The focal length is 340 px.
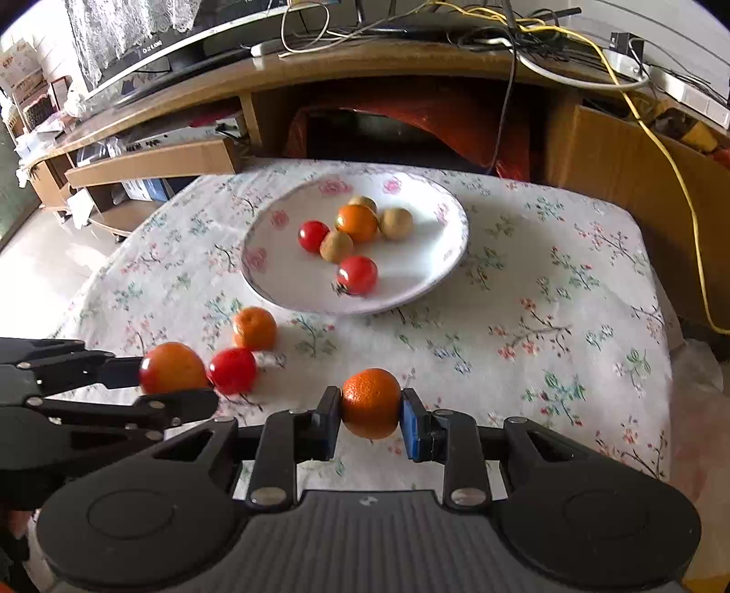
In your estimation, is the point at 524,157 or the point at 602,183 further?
the point at 524,157

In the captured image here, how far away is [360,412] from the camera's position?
0.132m

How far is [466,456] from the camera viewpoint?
0.237 feet

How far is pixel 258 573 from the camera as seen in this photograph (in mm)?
37

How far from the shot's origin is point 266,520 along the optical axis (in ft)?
0.161

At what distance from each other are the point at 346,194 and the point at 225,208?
0.521ft

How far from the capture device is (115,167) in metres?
0.508

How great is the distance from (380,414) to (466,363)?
0.341 feet

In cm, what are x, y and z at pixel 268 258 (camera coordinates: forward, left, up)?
(28.1, 8.6, 5.0)

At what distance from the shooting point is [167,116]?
50.9cm

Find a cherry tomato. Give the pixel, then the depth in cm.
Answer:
(232,370), 21.2 cm

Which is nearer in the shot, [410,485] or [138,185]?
[410,485]

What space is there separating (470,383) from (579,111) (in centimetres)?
28.9

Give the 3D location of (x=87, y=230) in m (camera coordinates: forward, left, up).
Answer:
(1.097, 1.251, 0.388)

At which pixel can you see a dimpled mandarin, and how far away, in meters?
[371, 403], 0.132 meters

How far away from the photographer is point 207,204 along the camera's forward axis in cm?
38.5

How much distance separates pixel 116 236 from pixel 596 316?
4.032 feet

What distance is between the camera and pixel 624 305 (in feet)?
0.702
